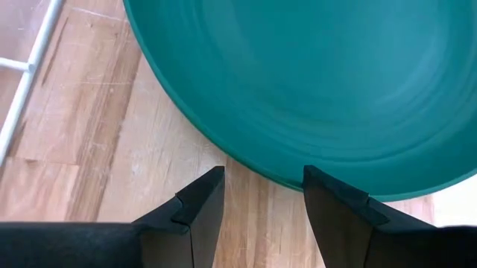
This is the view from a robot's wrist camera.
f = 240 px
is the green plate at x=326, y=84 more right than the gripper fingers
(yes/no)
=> Yes.
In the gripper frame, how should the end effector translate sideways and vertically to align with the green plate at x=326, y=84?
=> You'd move 0.046 m right and 0.033 m up.
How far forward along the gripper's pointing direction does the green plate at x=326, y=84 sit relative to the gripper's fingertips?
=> That'd be 0.064 m.
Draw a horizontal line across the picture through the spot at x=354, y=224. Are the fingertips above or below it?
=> In the picture, the fingertips are above the spot at x=354, y=224.
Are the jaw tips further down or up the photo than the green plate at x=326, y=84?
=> In the photo, the jaw tips appear further down.
